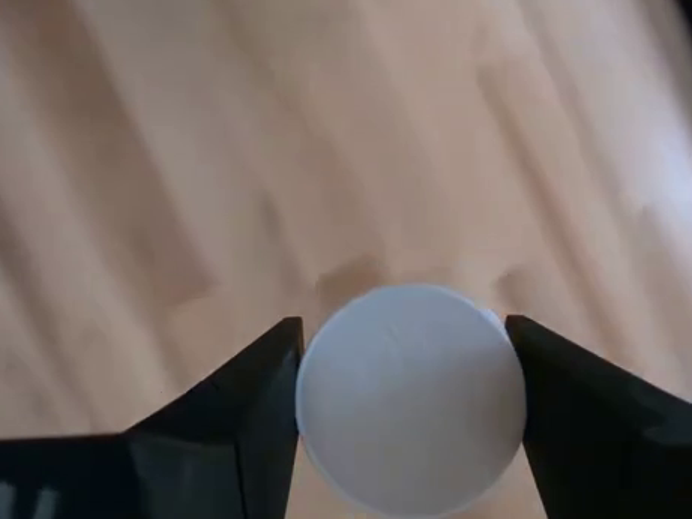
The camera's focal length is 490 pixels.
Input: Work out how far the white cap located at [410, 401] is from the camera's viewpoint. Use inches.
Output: Around 3.4 inches.
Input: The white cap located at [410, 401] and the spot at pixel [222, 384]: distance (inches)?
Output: Somewhere around 1.3 inches.
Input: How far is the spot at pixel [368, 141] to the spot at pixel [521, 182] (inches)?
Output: 3.6 inches
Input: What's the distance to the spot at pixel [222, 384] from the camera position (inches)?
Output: Estimated at 2.9 inches.
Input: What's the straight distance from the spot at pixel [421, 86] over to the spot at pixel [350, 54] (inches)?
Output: About 1.7 inches, straight-line.
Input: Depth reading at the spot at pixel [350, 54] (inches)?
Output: Depth: 10.3 inches.
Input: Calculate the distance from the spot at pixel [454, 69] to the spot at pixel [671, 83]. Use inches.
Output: Roughly 5.7 inches.
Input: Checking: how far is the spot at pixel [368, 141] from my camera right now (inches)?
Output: It's 10.3 inches away.
